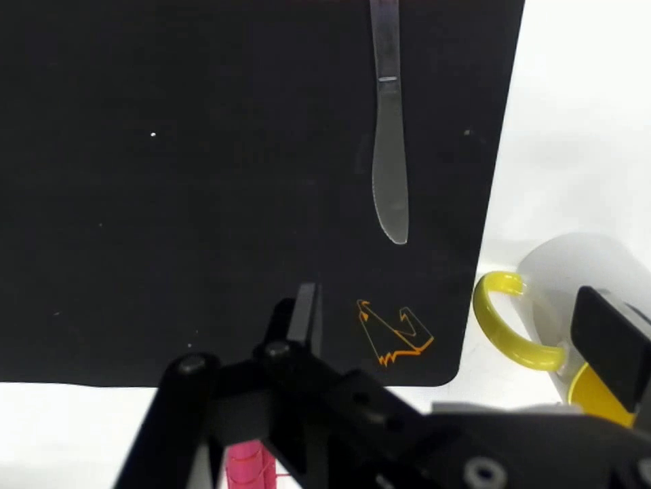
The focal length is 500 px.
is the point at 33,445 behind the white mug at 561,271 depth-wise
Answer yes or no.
yes
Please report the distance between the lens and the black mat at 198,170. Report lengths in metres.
Approximately 0.303 m.
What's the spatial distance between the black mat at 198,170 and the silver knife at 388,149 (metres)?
Just about 0.114 m.
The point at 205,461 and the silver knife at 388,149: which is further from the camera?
Looks like the silver knife at 388,149.
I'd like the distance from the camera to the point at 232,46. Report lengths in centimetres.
26.6 cm, roughly.
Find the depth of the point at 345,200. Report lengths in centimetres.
About 30.9 cm.
